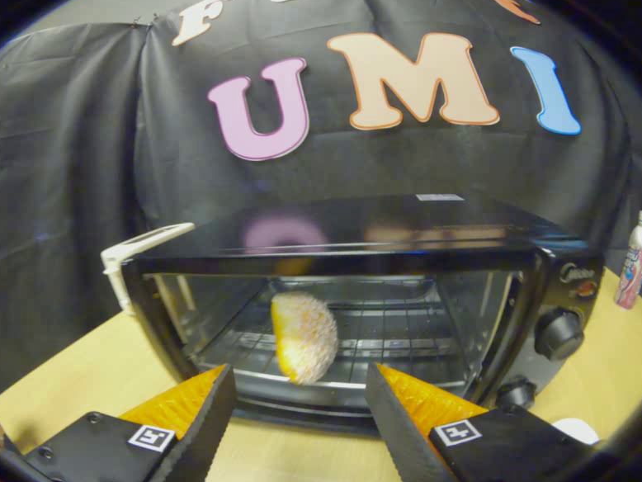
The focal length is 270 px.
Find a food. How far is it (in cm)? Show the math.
Position in the image: (303, 321)
Opposite edges: (275, 340), (336, 332)
Span in the image = √((336 − 275)² + (340 − 332)²) = 62 px
True span ≈ 4.8 cm
Distance = focal length × true span / span in the image = 270 × 4.8 / 62 = 20.9 cm
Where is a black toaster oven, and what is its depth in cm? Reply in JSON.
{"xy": [453, 303], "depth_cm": 25.0}
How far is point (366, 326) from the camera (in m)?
0.319
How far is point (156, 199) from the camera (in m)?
0.784
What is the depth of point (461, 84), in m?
0.396
